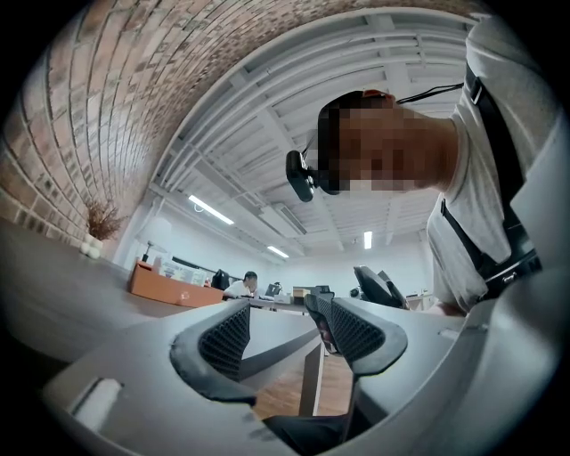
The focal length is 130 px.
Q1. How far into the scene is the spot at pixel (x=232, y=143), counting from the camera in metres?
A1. 1.71 metres

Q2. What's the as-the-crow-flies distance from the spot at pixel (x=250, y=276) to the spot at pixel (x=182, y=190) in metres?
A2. 2.39 metres

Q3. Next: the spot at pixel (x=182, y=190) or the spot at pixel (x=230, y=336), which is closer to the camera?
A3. the spot at pixel (x=230, y=336)

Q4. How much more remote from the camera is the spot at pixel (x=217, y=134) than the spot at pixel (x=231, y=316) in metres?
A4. 1.30 metres

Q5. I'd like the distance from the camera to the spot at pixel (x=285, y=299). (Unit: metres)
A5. 1.29 metres

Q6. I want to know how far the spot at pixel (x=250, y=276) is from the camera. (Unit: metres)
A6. 2.09 metres

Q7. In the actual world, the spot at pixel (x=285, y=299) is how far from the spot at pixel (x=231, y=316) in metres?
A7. 1.40 metres

